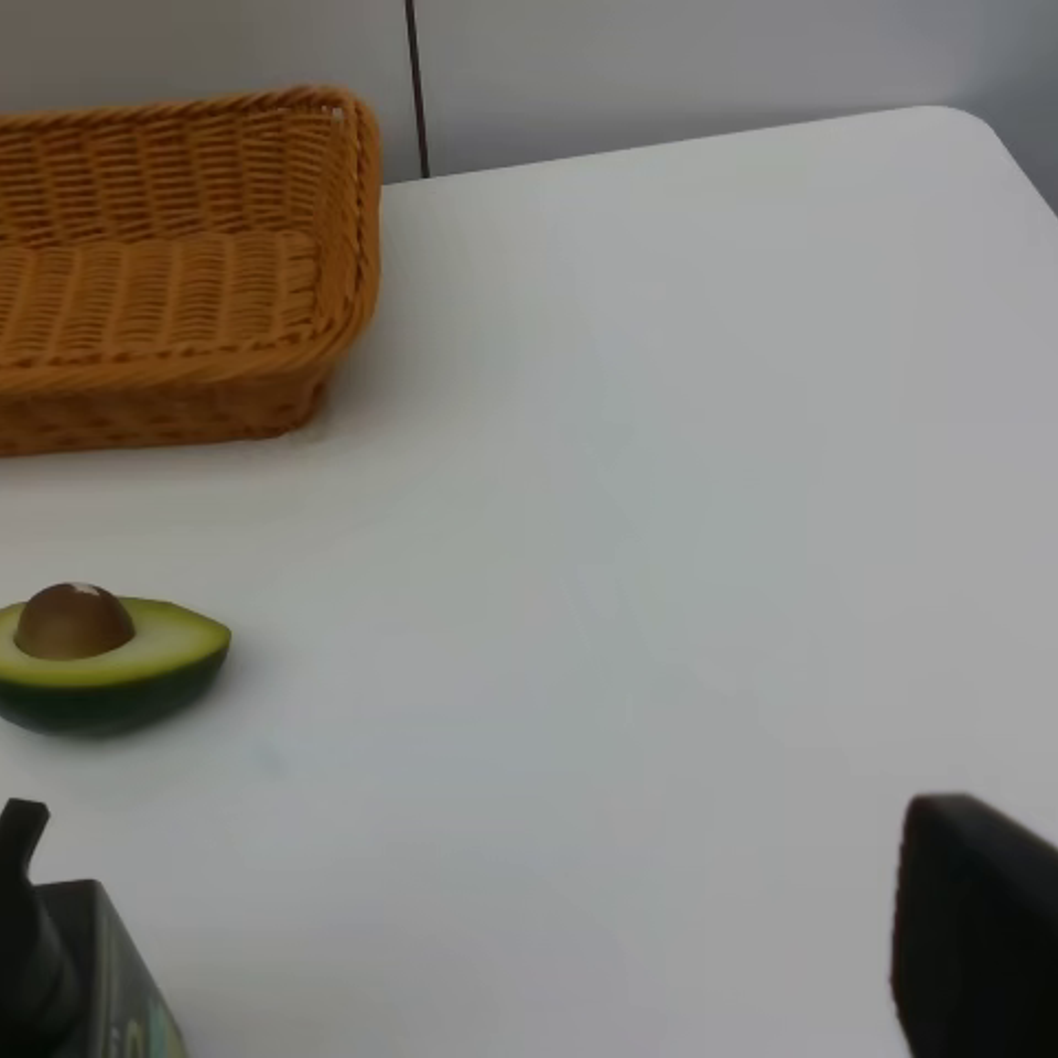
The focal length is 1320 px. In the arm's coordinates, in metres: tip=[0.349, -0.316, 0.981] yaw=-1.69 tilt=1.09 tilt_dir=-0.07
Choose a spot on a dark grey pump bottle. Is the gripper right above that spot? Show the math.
Dark grey pump bottle: at (67, 970)
Where the gripper would land: below the picture
Error right in the picture ~ -0.087 m
Error up in the picture ~ 0.059 m
Picture right, in the arm's axes = (cos(yaw), sin(yaw)) = (cos(-1.69), sin(-1.69)) = (-0.119, -0.993)
Picture up, in the arm's axes = (-sin(yaw), cos(yaw)) = (0.993, -0.119)
Move = error right * picture right + error up * picture up = -0.087 * (-0.119, -0.993) + 0.059 * (0.993, -0.119) = (0.069, 0.079) m
New position = tip + move = (0.349, -0.316) + (0.069, 0.079) = (0.418, -0.237) m
Distance to move = sqrt(0.069**2 + 0.079**2) = 0.105 m
Lined up (within 0.02 m)? 0.105 >= 0.02, so no
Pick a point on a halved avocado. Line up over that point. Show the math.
Halved avocado: at (95, 666)
Where the gripper would land: below the picture
Error right in the picture ~ -0.119 m
Error up in the picture ~ 0.191 m
Picture right, in the arm's axes = (cos(yaw), sin(yaw)) = (cos(-1.69), sin(-1.69)) = (-0.119, -0.993)
Picture up, in the arm's axes = (-sin(yaw), cos(yaw)) = (0.993, -0.119)
Move = error right * picture right + error up * picture up = -0.119 * (-0.119, -0.993) + 0.191 * (0.993, -0.119) = (0.204, 0.095) m
New position = tip + move = (0.349, -0.316) + (0.204, 0.095) = (0.553, -0.221) m
Distance to move = sqrt(0.204**2 + 0.095**2) = 0.225 m
Lined up before the move (within 0.02 m)? 0.225 >= 0.02, so no
